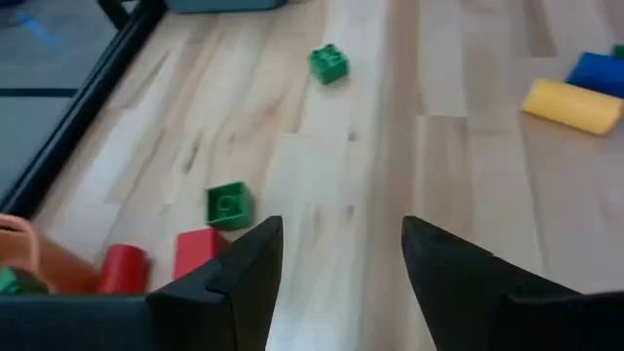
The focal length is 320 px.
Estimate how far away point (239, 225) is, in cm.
25.8
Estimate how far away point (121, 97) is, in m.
0.38
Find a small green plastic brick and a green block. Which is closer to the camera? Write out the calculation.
Small green plastic brick: pixel (328, 62), depth: about 32.6 cm
Green block: pixel (20, 283), depth: about 23.7 cm
Depths: 23.7 < 32.6
Closer to the camera: green block
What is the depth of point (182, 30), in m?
0.43
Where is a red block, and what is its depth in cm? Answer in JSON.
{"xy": [200, 244], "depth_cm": 23.1}
